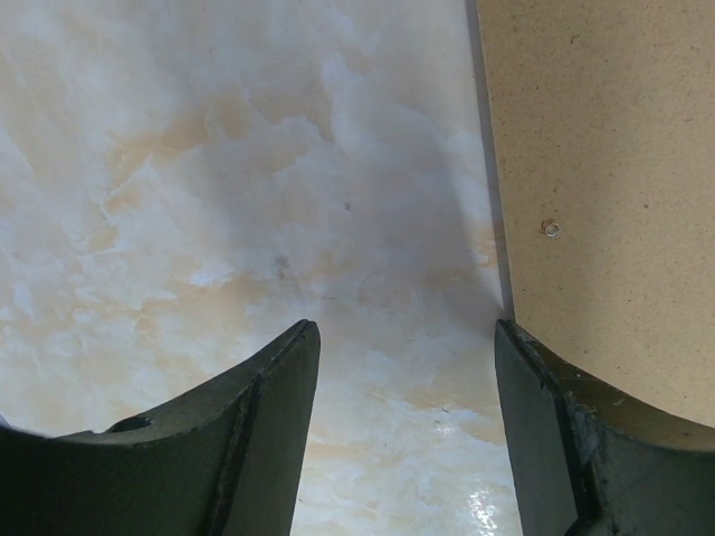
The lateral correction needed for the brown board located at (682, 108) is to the right.
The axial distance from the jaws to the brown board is 22 mm.
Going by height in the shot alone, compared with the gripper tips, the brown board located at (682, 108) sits higher.
